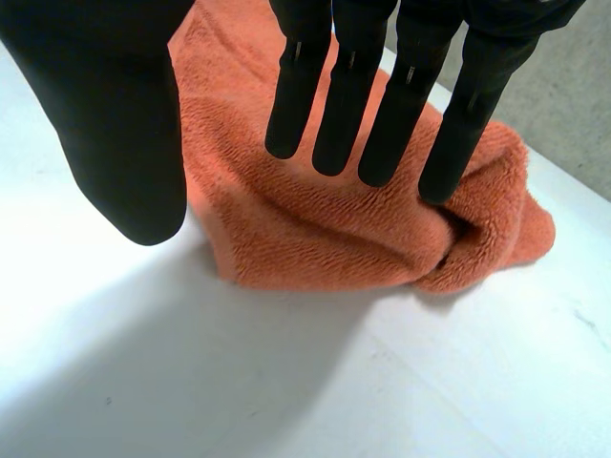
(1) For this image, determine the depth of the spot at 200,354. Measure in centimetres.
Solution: It's 14.0 centimetres away.
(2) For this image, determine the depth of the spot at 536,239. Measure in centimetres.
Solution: It's 27.5 centimetres away.
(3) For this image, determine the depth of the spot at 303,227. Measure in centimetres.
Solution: It's 17.6 centimetres away.
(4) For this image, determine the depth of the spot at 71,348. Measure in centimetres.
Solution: It's 12.5 centimetres away.
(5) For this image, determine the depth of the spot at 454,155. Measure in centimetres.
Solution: It's 12.6 centimetres away.
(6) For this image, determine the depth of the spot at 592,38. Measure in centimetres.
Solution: It's 50.0 centimetres away.
